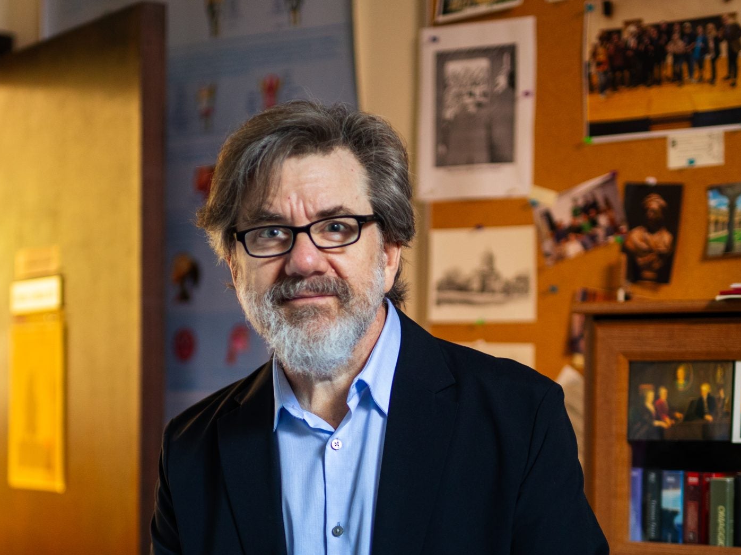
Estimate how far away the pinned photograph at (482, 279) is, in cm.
249.0
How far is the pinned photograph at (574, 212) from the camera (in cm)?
235.7
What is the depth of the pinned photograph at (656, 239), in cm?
227.7
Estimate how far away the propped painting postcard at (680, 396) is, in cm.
193.4
